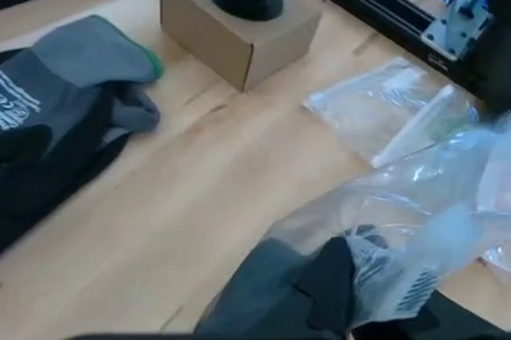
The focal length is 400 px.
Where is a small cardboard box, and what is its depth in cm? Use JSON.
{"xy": [246, 48], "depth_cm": 32.6}
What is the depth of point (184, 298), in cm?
24.3
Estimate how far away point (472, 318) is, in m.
0.063
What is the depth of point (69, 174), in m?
0.250
